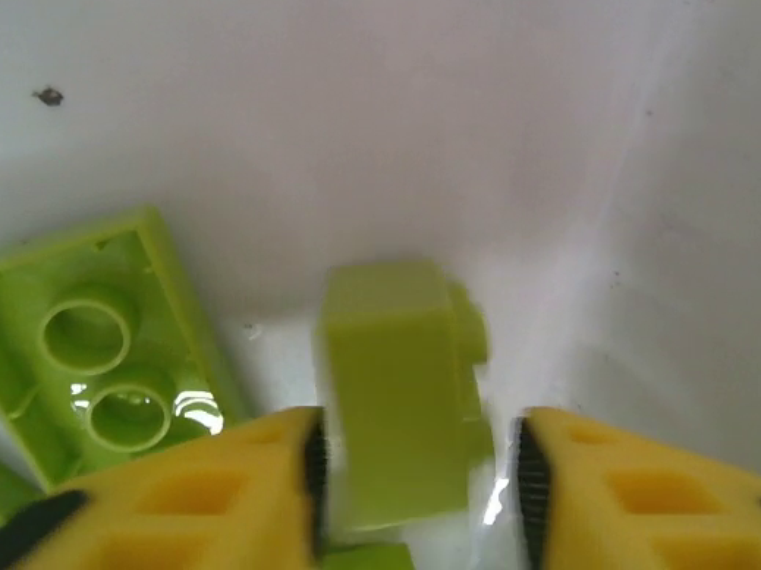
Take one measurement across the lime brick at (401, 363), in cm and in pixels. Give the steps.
Physical span ≈ 4.3 cm
Edge pixels: (393, 262), (415, 522)
Apparent span = sqrt((415 - 393)^2 + (522 - 262)^2) = 261 px
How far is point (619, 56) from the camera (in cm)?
10.3
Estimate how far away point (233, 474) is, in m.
0.068
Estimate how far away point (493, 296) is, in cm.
11.6
